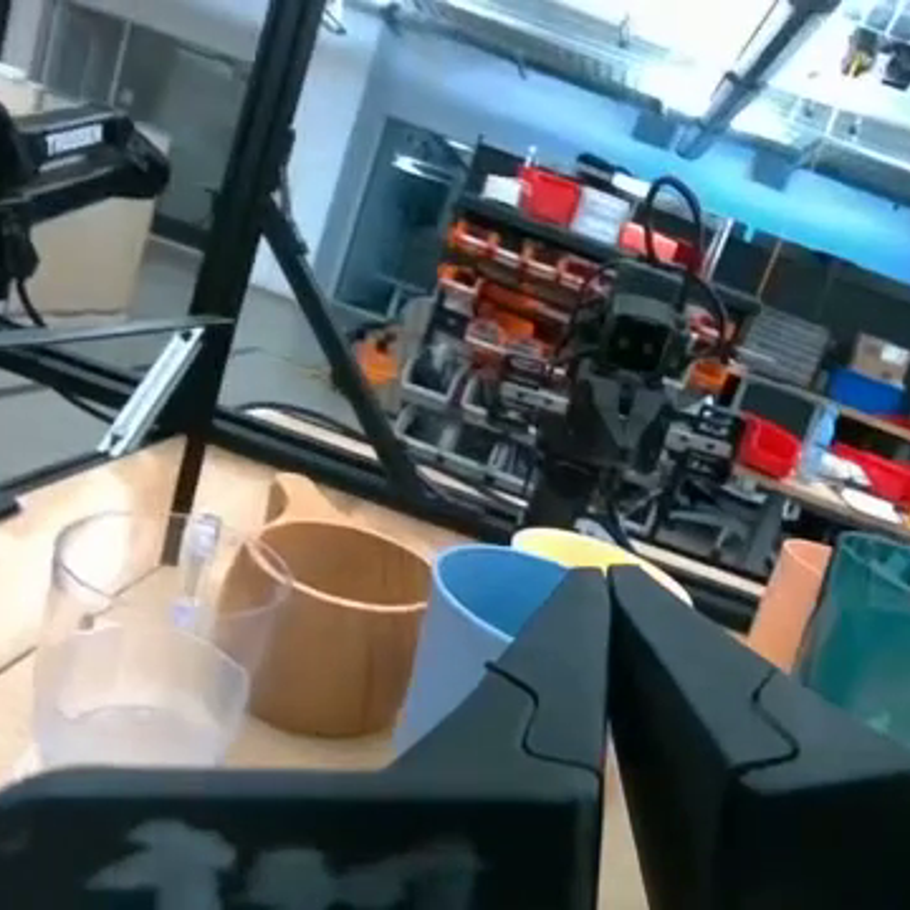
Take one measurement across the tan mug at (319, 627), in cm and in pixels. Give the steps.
Actual size ≈ 10.4 cm
Edge pixels: (295, 732), (345, 515)
Size in pixels = √((345 - 295)² + (732 - 515)²) = 223 px
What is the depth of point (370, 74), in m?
4.76
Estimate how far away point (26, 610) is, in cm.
42.5
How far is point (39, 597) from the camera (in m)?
0.44
